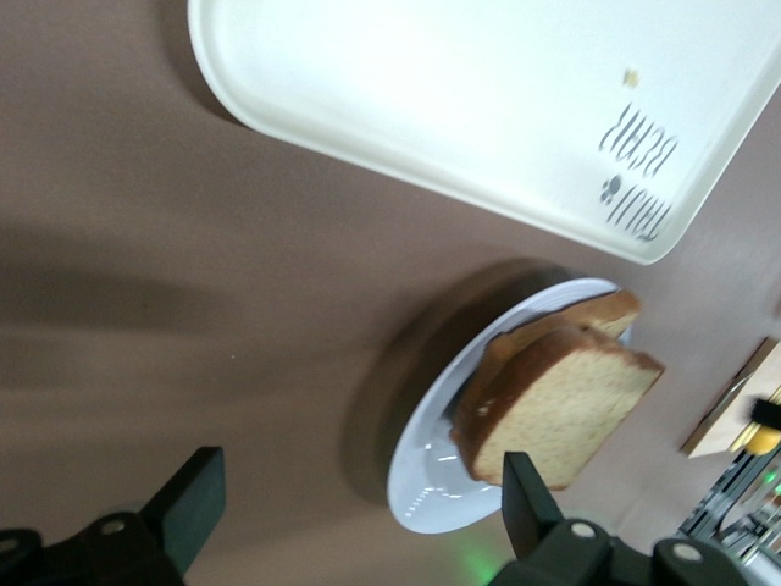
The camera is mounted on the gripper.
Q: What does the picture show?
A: A black gripper is near a white plate of bread slices on a brownish table, with a large white tray beside it.
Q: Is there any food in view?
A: Yes, there is some sliced bread.
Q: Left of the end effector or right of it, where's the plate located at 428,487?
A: The plate located at 428,487? right.
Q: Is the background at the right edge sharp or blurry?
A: Blurry
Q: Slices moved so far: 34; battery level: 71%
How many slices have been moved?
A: 34 slices
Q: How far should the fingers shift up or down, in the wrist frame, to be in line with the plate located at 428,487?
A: A correction of 8.6 centimetres down.
